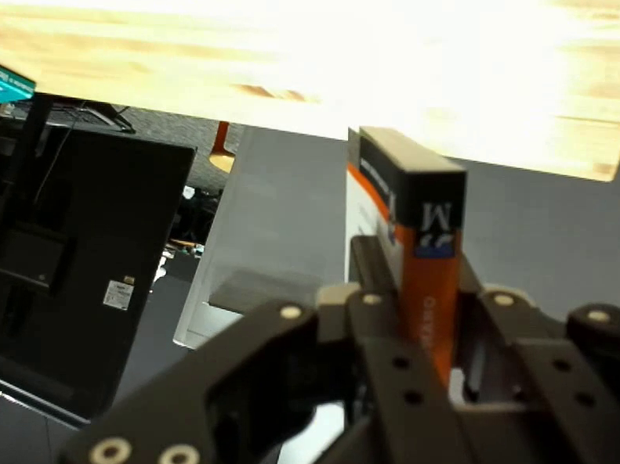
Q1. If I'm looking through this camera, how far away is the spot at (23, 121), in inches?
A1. Approximately 75 inches.

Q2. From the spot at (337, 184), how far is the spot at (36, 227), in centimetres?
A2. Just about 95 centimetres.

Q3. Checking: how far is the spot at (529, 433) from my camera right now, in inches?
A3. Looks like 4 inches.

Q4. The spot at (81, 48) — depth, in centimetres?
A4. I'd say 63 centimetres.

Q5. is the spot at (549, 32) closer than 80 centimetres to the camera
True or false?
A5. True.

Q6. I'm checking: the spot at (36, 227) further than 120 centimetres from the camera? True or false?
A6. True.

